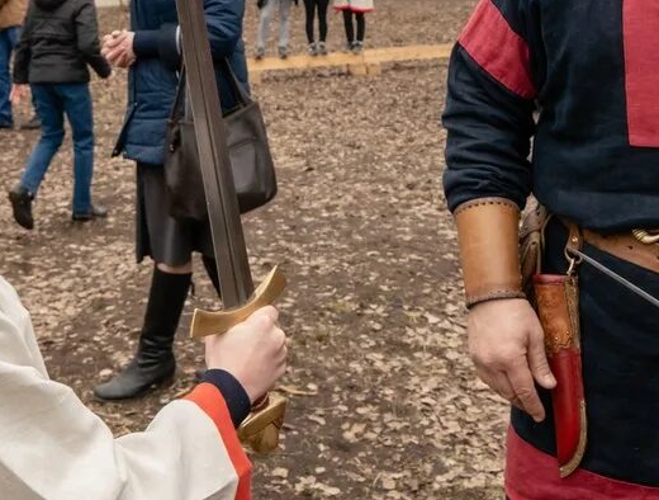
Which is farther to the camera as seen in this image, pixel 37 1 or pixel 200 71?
pixel 37 1

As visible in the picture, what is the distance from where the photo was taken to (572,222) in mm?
1904

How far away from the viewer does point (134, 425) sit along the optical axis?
13.7ft

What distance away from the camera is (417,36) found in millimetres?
16287

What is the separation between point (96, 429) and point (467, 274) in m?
0.82

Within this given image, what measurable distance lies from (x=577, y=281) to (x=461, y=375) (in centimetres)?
272

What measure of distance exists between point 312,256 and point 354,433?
2116 mm

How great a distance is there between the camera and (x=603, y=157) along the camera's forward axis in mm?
1832

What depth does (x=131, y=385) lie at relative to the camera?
4.34m

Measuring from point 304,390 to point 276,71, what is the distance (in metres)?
8.08

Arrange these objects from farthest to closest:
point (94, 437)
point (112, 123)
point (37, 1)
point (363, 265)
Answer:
point (112, 123) > point (37, 1) > point (363, 265) > point (94, 437)

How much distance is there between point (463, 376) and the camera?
15.0 feet

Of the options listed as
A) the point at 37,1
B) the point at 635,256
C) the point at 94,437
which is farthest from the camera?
the point at 37,1

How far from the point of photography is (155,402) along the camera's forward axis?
4.35 metres

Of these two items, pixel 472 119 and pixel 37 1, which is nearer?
pixel 472 119

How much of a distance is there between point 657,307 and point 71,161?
7.29 m

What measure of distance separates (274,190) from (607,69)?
6.52 feet

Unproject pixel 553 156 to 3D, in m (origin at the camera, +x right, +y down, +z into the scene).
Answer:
(0.41, -0.17, 1.93)

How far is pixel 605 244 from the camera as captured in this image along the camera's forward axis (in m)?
1.86

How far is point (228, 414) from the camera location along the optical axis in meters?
1.52

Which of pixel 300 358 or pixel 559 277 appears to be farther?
pixel 300 358

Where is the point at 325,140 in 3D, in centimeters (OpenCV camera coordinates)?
(-3, -94, 912)

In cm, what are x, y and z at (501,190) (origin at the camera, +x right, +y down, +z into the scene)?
(33, -11, 199)
